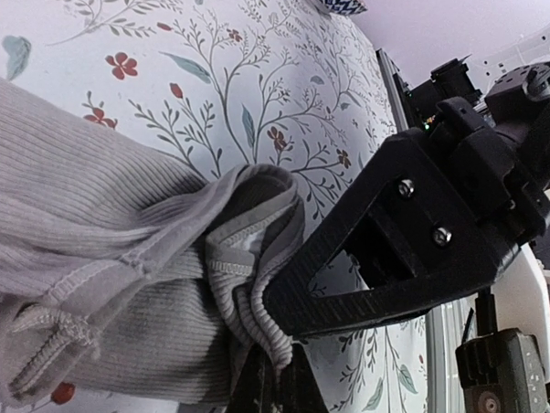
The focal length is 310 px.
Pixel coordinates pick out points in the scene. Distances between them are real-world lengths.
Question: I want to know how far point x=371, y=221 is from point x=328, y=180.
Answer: 89mm

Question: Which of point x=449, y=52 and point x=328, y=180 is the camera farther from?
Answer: point x=449, y=52

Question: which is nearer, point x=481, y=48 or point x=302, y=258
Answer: point x=302, y=258

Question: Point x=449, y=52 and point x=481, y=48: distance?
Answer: 88mm

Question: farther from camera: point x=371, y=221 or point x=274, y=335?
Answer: point x=371, y=221

